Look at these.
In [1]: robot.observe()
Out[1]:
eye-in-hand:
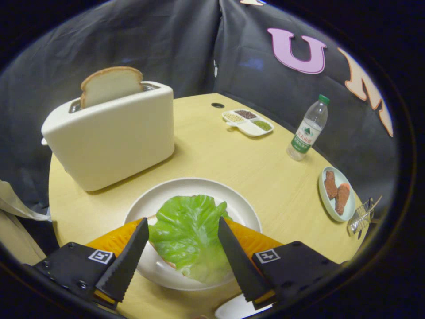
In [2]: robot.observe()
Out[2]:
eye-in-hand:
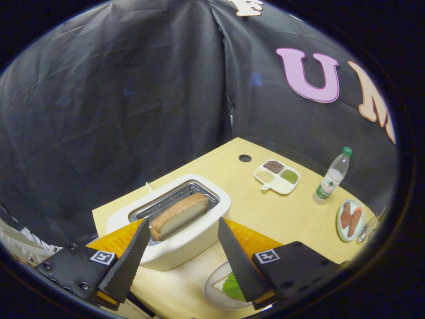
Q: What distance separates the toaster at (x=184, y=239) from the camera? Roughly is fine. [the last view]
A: 16 cm
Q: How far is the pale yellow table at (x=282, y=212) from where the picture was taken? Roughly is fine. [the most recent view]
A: 37 cm
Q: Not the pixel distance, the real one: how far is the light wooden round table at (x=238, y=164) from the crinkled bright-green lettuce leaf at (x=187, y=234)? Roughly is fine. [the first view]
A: 23 cm
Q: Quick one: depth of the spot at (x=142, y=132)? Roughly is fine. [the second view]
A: 60 cm
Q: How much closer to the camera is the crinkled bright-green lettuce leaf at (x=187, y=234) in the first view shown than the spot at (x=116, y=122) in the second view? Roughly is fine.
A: 37 cm
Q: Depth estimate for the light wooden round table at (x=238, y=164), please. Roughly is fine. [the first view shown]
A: 33 cm
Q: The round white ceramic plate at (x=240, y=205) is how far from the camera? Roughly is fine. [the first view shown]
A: 23 cm
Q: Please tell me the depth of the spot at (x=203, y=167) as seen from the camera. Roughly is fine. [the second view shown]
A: 55 cm
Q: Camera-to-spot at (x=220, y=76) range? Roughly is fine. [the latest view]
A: 65 cm
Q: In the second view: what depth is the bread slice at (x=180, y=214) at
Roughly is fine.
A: 15 cm
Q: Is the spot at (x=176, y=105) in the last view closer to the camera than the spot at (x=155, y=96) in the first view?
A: nope
